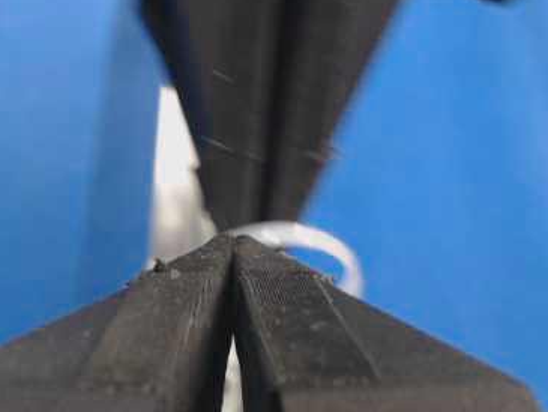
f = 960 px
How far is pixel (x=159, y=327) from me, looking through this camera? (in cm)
9.9 cm

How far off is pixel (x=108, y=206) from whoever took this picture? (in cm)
30.8 cm

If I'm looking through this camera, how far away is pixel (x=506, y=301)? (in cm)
30.3 cm

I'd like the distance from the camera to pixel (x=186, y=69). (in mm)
192 mm

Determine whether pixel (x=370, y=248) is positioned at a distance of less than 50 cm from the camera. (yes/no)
yes

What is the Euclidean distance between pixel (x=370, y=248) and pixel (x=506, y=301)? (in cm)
4.5 cm

